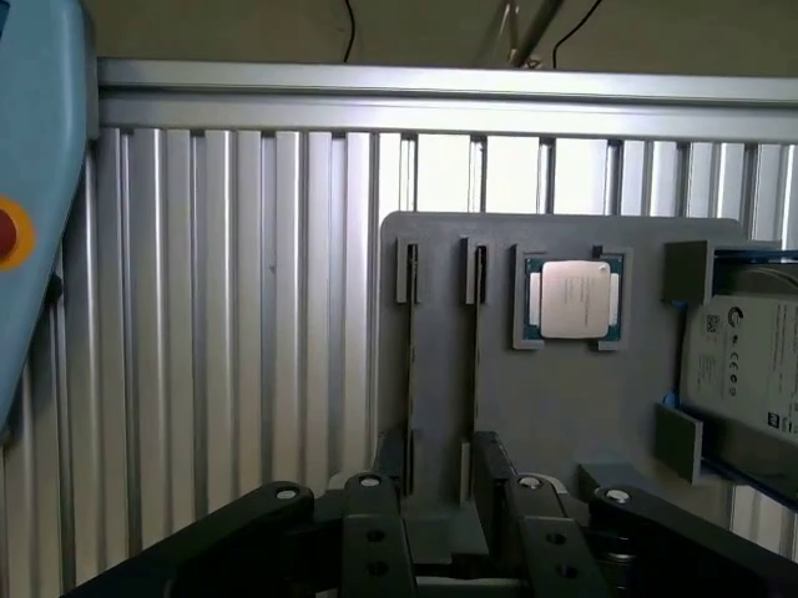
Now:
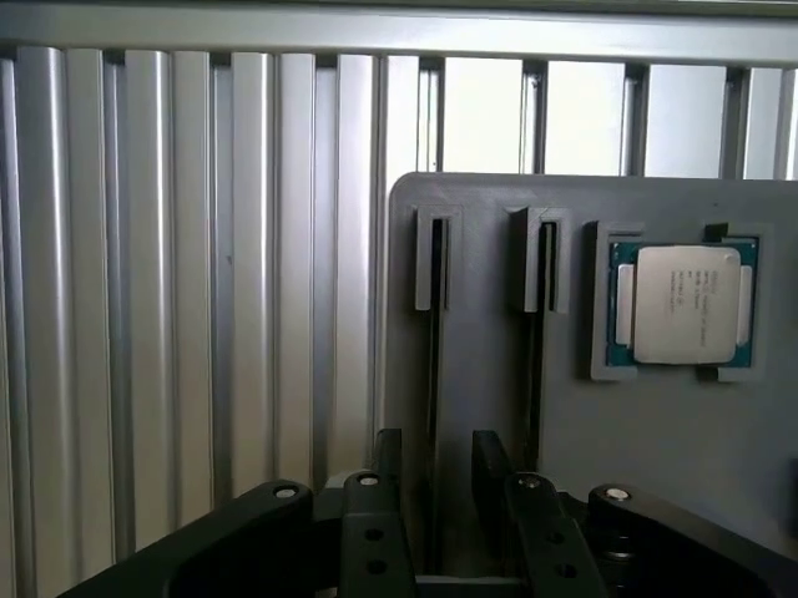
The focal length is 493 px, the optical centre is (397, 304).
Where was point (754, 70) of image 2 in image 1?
[627, 141]
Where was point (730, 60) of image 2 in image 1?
[609, 135]
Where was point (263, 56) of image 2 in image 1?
[296, 134]
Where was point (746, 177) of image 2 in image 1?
[622, 213]
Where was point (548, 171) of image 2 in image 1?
[487, 210]
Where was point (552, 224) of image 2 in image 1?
[483, 248]
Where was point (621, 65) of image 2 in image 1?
[536, 138]
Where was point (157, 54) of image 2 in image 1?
[226, 132]
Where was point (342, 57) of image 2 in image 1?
[349, 134]
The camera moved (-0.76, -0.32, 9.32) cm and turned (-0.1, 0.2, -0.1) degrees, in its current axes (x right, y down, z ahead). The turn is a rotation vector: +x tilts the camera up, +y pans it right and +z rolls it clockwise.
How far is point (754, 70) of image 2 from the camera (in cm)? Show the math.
Same point in image 1: (627, 141)
Lens distortion: small
With the camera's turn undone = (627, 141) rotated by (0.1, -0.2, 0.1) degrees = (625, 141)
Disparity in x = 625 - 754 = -129 px
Pixels from centre = 625 - 397 = 228 px
Depth = (focal length * move right - pixels from centre * move ahead) / disparity = (493 * (-0.76) - 228 * 9.32) / (-129) = (-374.68 - 2124.96) / (-129) = -2499.64 / (-129) = 19.4 cm
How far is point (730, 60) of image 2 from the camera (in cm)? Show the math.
Same point in image 1: (609, 135)
Lens distortion: small
With the camera's turn undone = (609, 135) rotated by (0.1, -0.2, 0.1) degrees = (607, 135)
Disparity in x = 607 - 730 = -123 px
Pixels from centre = 607 - 397 = 210 px
Depth = (focal length * move right - pixels from centre * move ahead) / disparity = (493 * (-0.76) - 210 * 9.32) / (-123) = (-374.68 - 1957.2) / (-123) = -2331.88 / (-123) = 19.0 cm
